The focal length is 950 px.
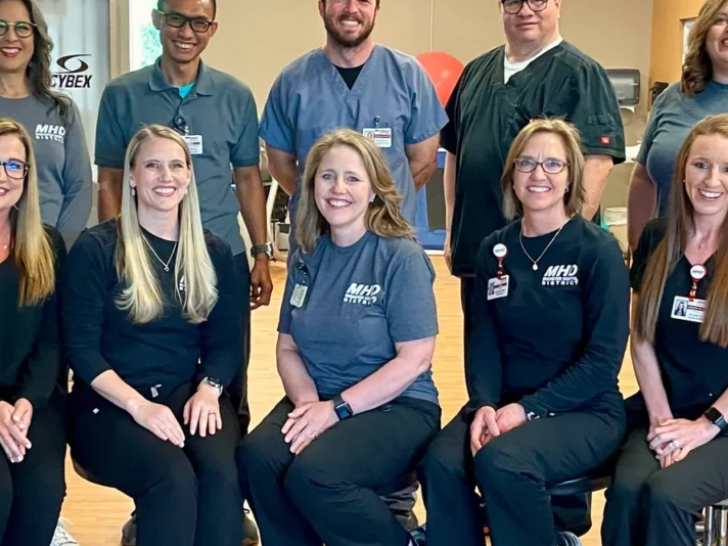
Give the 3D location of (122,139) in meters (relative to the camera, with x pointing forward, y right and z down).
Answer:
(2.75, -0.71, -0.39)

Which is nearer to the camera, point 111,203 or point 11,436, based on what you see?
point 11,436

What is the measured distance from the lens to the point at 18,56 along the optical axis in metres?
2.70

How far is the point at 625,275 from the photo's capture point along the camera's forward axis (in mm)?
2275

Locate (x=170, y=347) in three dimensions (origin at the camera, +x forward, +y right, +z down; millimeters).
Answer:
(2339, -479, 183)

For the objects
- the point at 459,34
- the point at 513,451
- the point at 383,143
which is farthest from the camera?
the point at 459,34

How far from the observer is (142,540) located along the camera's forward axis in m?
2.08

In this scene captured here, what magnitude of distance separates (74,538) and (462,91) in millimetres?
1825

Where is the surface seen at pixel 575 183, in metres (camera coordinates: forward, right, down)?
(2.33, 0.52, -0.22)

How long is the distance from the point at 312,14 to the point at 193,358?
666 centimetres

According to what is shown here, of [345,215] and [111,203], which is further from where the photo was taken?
[111,203]

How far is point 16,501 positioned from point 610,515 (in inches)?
52.0

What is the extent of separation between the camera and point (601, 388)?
2.27m

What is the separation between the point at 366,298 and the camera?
2.34 m

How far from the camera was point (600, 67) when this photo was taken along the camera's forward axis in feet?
8.89

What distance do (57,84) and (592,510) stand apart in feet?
14.2

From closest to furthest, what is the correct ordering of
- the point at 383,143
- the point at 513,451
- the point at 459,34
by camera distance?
the point at 513,451, the point at 383,143, the point at 459,34

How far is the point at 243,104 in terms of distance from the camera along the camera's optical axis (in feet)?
9.16

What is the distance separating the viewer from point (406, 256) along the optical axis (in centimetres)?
236

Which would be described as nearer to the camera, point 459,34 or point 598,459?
point 598,459

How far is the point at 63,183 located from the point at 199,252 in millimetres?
721

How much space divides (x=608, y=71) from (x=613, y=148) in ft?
20.2

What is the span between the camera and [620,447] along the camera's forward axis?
226cm
